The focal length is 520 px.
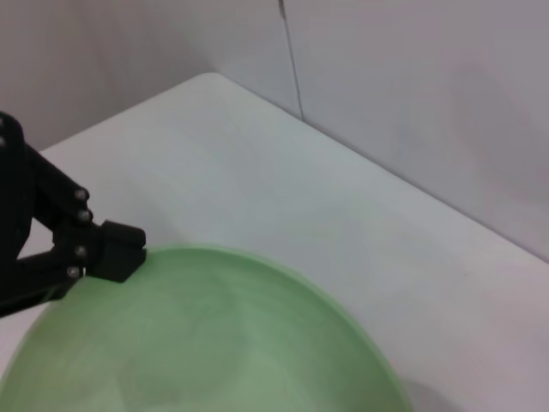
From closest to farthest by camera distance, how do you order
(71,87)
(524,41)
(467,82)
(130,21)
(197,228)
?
(524,41) → (467,82) → (197,228) → (130,21) → (71,87)

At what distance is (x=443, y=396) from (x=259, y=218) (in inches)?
9.02

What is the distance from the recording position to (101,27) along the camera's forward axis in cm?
112.1

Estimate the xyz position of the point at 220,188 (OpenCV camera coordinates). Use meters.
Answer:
(-0.063, -0.020, 0.541)

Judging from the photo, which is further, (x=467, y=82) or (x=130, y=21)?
(x=130, y=21)

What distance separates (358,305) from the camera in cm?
40.2

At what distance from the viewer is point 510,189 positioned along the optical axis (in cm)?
39.3

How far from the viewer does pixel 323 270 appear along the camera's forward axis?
43.3 centimetres

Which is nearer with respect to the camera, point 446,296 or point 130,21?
point 446,296

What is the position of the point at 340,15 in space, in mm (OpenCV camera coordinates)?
(52, -166, 450)

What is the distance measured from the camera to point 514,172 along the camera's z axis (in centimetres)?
38.1

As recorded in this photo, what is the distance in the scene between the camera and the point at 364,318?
0.392 metres

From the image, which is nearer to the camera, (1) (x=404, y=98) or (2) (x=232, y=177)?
(1) (x=404, y=98)

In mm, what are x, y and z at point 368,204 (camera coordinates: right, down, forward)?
(82, -2, 482)

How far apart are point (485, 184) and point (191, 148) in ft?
1.090

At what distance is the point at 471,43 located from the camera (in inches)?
13.88

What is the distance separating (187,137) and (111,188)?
0.109 m

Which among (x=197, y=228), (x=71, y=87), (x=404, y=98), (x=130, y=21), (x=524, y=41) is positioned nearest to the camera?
(x=524, y=41)

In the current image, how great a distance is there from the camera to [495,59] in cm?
34.4

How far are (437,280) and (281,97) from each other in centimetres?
30.8

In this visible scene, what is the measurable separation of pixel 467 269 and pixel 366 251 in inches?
3.18

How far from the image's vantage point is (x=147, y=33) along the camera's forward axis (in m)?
0.892

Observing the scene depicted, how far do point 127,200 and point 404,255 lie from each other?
29.5 cm
